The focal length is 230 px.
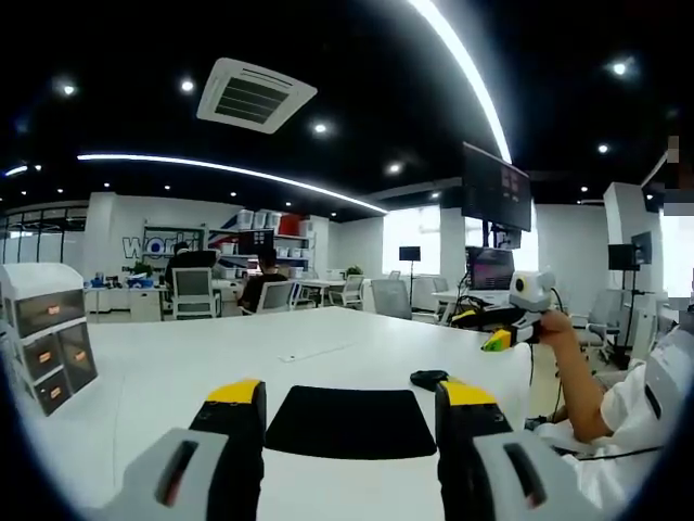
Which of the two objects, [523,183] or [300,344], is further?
[523,183]

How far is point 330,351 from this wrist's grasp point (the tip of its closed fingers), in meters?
0.59

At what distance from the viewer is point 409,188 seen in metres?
4.47

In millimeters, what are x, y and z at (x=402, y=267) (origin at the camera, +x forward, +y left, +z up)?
(5859, -1342, 189)

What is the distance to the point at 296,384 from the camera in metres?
0.45

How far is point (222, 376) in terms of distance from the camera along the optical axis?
43.3cm

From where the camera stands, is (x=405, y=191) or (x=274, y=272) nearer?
(x=274, y=272)

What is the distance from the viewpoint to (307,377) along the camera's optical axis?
0.49 m

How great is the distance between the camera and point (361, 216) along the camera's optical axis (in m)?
6.28

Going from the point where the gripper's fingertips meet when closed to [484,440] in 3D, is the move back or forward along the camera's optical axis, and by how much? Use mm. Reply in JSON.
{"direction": "back", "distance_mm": 66}

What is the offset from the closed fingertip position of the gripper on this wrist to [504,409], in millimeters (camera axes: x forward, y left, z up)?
(184, -299, -209)

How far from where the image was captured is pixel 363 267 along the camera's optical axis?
624.4 cm

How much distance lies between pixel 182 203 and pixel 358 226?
468.9cm

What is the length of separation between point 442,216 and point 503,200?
4575mm

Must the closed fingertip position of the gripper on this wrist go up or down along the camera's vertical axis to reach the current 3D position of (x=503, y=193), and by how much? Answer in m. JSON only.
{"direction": "up", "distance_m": 0.454}

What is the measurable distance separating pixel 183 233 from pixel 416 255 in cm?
535.3

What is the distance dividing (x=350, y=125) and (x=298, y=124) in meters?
0.68

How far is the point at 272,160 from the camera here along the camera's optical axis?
342.1cm

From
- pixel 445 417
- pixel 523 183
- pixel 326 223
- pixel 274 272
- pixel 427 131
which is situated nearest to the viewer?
pixel 445 417

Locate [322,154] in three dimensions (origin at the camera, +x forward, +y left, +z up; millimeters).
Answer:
(3330, 467, 1951)

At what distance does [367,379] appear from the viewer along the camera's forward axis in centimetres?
49.7

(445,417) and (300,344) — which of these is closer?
(445,417)

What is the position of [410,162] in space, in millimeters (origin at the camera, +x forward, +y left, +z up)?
(3437, -998, 1900)

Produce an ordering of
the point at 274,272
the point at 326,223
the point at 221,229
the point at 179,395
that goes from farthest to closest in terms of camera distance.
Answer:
1. the point at 326,223
2. the point at 221,229
3. the point at 274,272
4. the point at 179,395

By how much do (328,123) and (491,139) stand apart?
2237 millimetres

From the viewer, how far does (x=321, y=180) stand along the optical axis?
438.5 centimetres

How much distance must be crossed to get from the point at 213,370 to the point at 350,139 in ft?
10.78
